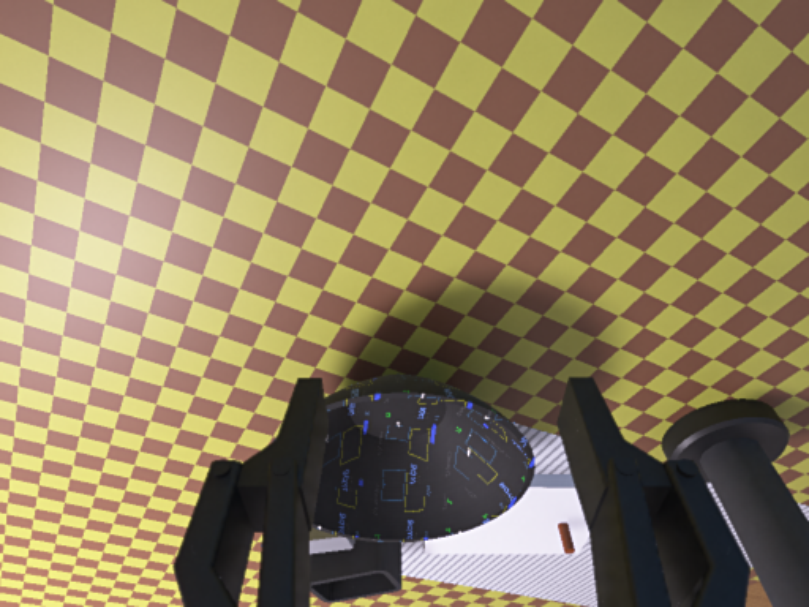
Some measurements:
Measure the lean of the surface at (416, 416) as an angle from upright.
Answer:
90 degrees
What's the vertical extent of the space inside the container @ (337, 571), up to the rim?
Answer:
3.9 centimeters
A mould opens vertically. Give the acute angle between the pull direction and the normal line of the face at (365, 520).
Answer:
57 degrees
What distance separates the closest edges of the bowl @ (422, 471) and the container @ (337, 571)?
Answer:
9.2 centimeters
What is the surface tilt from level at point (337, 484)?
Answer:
49 degrees
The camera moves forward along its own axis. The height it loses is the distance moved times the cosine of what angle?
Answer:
40 degrees
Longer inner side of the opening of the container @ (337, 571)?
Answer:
7.5 centimeters
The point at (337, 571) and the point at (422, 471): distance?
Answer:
16.2 centimeters
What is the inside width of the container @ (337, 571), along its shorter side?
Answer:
4.3 centimeters
